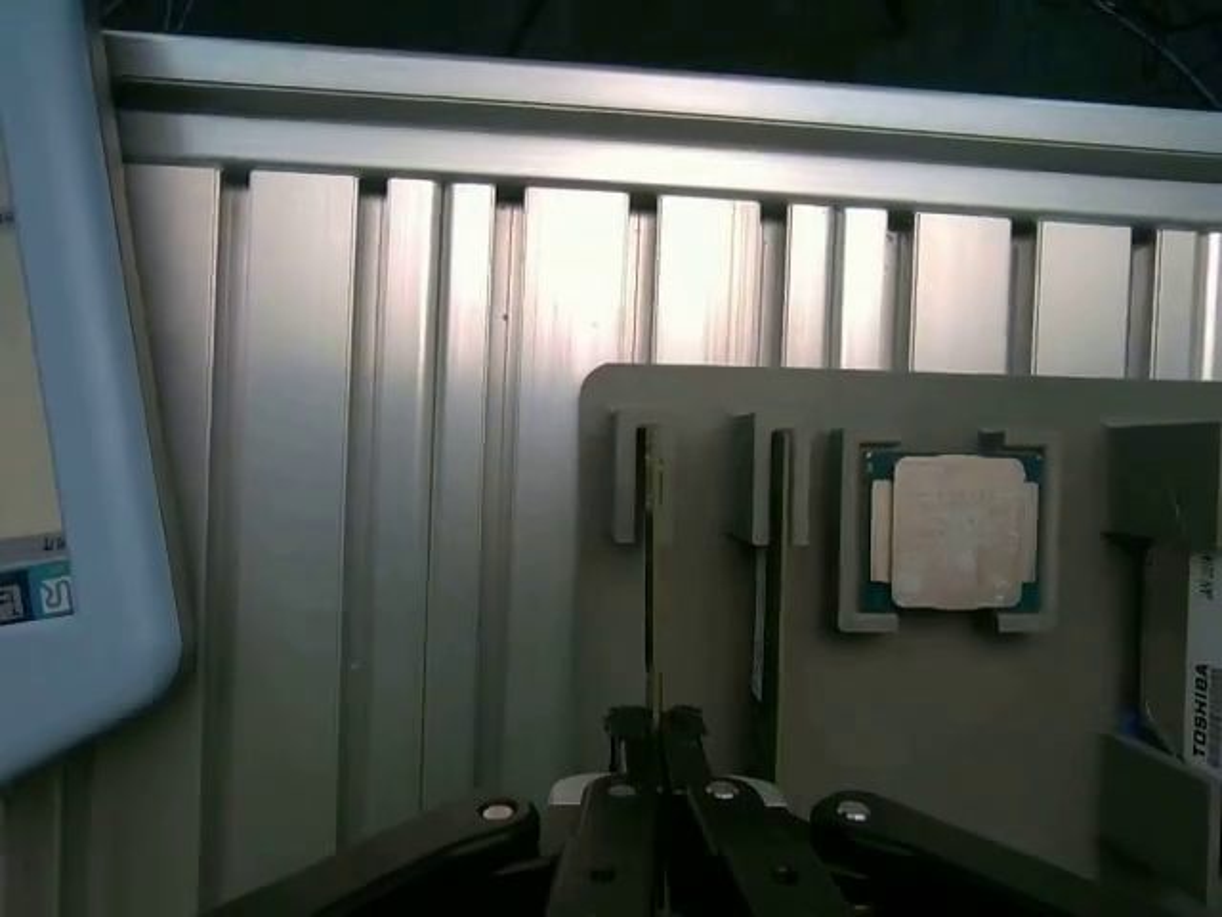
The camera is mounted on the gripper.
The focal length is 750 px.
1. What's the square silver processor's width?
4.9 cm
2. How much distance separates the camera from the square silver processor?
21.2 cm
